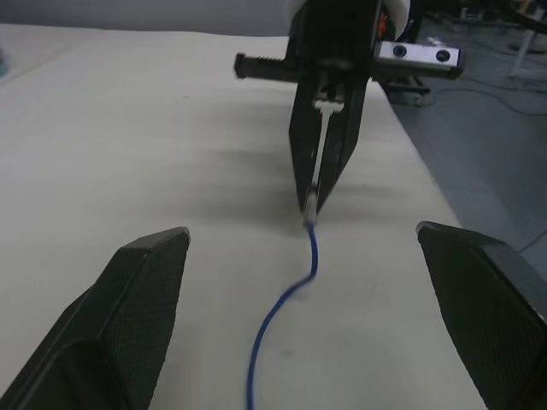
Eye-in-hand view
How far away from the viewer does the spot at pixel (153, 274) sit?
Answer: The depth is 7.4 cm.
Of the spot at pixel (494, 254) and the spot at pixel (291, 384), which sits deeper in the scene?
Answer: I'd go with the spot at pixel (291, 384).
I want the one farther from the camera, the spot at pixel (470, 360) or the spot at pixel (63, 61).
Answer: the spot at pixel (63, 61)
How much more remote from the camera is the spot at pixel (338, 163) than the spot at pixel (161, 252)?
Answer: 8.3 cm, approximately.
What is the Euclidean distance between the spot at pixel (161, 252) and the spot at pixel (63, 61)?
Answer: ~46.1 cm
